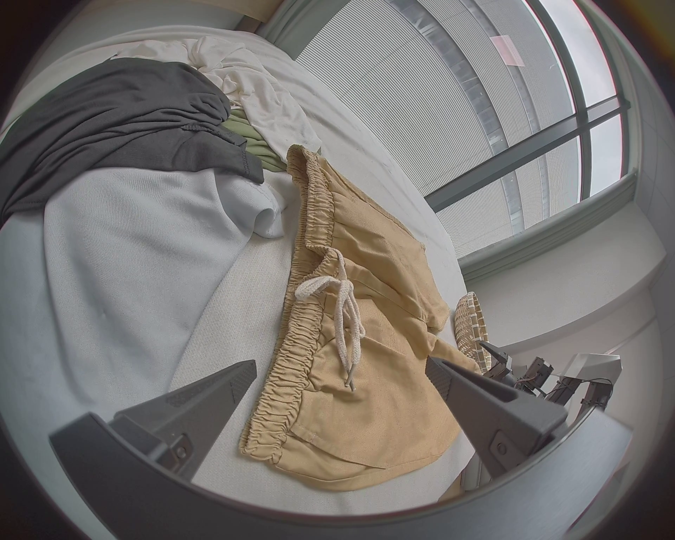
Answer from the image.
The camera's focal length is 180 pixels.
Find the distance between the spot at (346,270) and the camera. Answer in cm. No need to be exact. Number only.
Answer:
18
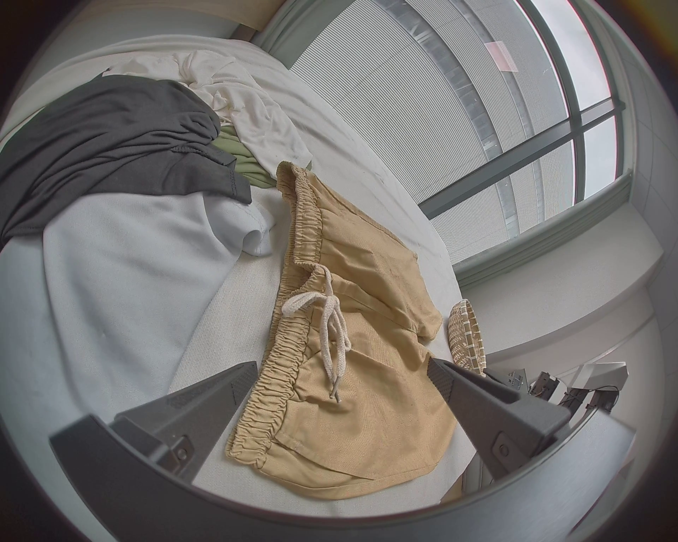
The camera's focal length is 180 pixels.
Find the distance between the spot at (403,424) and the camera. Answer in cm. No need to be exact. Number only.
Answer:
21
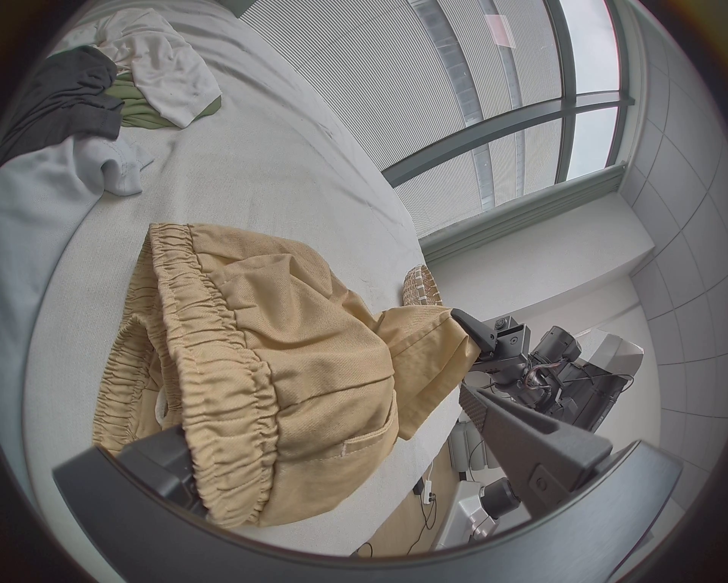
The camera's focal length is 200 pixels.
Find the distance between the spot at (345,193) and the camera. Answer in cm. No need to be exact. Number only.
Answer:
48
